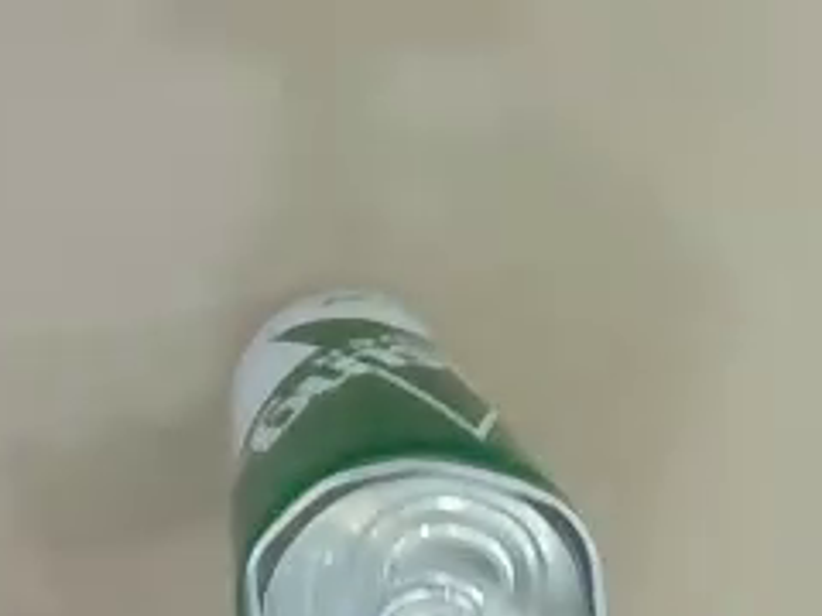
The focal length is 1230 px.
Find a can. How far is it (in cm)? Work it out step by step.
Position in the image: (422, 610)
Edge pixels: (238, 552), (587, 533)
Size in pixels = √((587 − 238)² + (552 − 533)²) = 350 px
Actual size ≈ 4.7 cm
Depth = focal length × actual size ÷ size in pixels = 1230 × 4.7 ÷ 350 = 16.5 cm
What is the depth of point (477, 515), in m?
0.160
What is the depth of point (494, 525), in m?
0.161
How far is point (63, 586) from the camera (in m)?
0.293
